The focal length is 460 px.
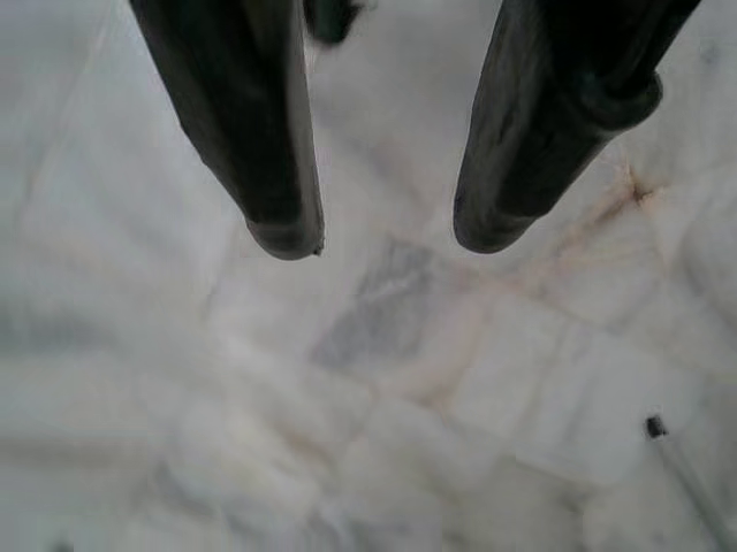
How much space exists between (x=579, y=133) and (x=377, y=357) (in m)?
0.70

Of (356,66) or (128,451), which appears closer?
(356,66)

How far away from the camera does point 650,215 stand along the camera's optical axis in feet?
2.41

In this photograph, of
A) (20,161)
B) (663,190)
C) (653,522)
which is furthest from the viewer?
(653,522)

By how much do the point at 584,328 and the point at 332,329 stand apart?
0.43 meters

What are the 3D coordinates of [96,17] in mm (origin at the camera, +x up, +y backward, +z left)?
(323, -551, 329)

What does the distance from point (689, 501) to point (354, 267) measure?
829mm

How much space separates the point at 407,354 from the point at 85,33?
2.027ft

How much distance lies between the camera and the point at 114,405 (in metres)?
0.75

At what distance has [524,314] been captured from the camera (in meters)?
0.76

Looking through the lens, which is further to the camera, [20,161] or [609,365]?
[609,365]

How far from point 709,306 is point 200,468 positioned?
93.2cm

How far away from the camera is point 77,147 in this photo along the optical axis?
591 mm

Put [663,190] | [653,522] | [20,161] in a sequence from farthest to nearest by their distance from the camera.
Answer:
[653,522] > [663,190] > [20,161]

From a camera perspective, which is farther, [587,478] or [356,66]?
[587,478]

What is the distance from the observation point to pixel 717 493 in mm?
901

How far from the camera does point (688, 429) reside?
852mm

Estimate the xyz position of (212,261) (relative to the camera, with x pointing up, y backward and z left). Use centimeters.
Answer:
(3.2, -65.9, 22.4)

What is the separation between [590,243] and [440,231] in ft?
0.83

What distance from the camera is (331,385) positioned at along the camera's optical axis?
2.458 feet

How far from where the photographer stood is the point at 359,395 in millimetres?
762

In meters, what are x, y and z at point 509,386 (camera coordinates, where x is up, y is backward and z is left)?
(-0.180, -0.796, -0.247)

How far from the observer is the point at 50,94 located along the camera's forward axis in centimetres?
57.1
